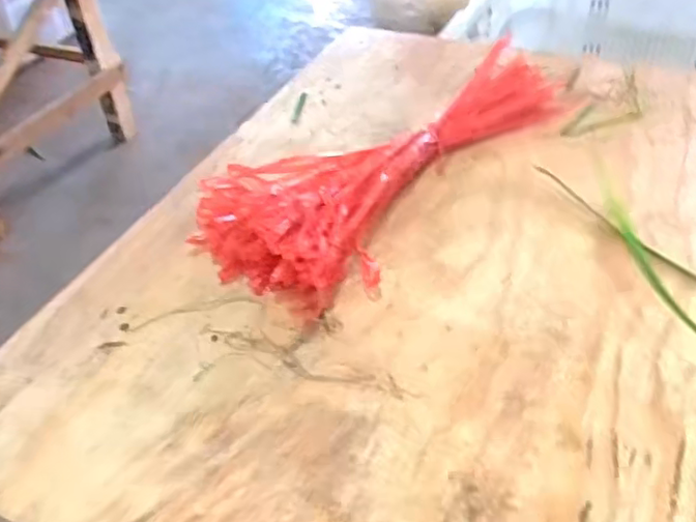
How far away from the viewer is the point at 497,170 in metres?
0.531

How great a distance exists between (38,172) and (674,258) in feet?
4.748

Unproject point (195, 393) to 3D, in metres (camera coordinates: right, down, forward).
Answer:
(-0.092, 0.079, 0.395)

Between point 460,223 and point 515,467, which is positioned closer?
point 515,467

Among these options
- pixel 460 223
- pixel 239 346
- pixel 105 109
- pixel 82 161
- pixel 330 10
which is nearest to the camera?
pixel 239 346

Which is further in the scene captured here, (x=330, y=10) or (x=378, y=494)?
(x=330, y=10)

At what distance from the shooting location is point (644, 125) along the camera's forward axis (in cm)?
56.0

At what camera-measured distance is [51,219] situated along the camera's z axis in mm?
1552

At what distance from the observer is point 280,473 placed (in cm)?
34.9

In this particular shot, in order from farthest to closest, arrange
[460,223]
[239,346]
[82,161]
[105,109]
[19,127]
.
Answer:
1. [82,161]
2. [105,109]
3. [19,127]
4. [460,223]
5. [239,346]

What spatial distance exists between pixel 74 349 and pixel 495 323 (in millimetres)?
272

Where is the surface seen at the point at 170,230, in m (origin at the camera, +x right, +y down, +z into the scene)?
(-0.138, -0.024, 0.511)

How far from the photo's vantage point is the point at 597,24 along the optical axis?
1.075 metres

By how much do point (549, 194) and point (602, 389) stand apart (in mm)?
178

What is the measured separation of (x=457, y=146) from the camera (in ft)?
1.803

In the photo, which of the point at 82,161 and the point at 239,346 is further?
the point at 82,161

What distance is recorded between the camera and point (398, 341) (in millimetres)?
410

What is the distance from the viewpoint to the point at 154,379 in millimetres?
403

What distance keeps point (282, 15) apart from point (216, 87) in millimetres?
432

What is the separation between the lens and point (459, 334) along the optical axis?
412 millimetres

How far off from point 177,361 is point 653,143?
414 mm

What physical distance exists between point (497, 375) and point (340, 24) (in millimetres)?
1714

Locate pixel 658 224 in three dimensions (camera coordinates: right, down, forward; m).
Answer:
(0.225, -0.027, 0.475)
